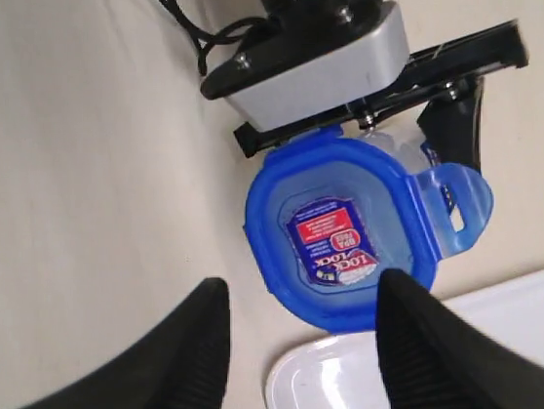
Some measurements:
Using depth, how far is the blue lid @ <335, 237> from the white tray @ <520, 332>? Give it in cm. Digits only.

28.0

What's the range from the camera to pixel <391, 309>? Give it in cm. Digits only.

10.3

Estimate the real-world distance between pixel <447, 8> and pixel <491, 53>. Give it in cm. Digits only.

22.1

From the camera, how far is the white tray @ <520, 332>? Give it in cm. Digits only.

38.8

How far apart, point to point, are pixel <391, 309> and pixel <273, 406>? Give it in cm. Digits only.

28.8

